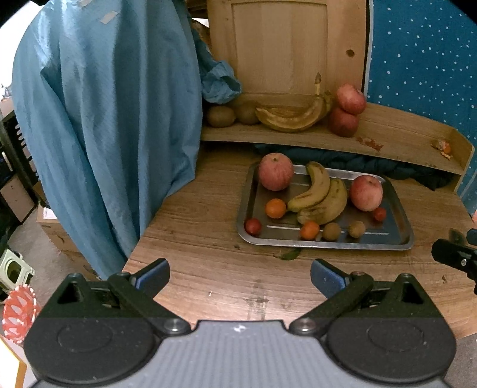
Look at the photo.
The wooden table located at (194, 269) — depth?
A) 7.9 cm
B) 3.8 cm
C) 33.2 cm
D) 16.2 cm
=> C) 33.2 cm
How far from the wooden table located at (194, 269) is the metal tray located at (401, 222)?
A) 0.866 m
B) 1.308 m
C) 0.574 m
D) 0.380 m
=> D) 0.380 m
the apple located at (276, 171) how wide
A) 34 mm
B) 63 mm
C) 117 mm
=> B) 63 mm
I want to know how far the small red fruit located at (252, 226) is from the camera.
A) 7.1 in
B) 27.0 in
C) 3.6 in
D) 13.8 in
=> D) 13.8 in
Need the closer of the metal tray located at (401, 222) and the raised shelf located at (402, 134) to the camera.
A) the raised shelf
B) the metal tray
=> B) the metal tray
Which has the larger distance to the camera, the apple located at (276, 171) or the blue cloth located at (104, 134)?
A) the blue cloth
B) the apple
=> B) the apple
